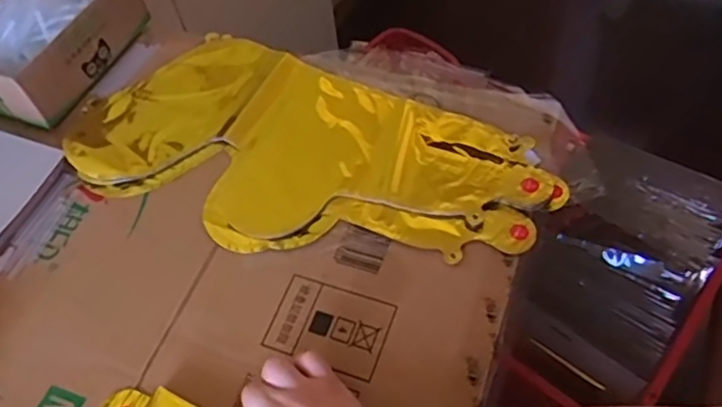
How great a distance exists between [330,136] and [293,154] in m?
0.04

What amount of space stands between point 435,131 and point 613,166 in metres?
0.42

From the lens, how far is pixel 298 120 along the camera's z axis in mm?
642

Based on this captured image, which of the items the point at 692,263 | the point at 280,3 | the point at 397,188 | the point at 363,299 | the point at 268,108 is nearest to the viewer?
the point at 363,299

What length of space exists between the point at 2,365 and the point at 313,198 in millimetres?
284

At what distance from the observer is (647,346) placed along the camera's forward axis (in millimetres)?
746

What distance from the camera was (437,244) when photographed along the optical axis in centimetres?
55.8

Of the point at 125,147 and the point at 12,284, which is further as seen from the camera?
the point at 125,147

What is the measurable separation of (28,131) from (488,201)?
46.0 centimetres

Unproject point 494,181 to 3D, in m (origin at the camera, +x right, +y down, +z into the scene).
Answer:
(0.119, -0.020, 0.587)

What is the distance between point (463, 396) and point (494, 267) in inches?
4.44

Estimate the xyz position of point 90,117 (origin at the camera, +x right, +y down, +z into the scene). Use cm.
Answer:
(-27.8, -8.8, 67.9)

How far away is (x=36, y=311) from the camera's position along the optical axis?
0.55m

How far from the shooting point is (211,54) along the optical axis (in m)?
0.71

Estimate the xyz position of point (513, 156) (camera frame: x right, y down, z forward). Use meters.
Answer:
(0.141, -0.044, 0.609)

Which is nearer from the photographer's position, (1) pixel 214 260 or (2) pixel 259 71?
(1) pixel 214 260

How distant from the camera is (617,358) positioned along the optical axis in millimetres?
730

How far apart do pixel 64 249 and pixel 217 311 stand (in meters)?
0.16

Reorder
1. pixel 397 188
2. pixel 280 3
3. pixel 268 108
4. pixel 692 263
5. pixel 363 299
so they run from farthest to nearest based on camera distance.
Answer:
pixel 280 3 > pixel 692 263 > pixel 268 108 > pixel 397 188 > pixel 363 299

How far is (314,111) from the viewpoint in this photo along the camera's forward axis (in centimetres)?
64.6

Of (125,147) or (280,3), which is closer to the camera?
(125,147)

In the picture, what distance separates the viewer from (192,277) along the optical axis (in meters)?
0.55

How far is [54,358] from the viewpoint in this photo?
524 mm
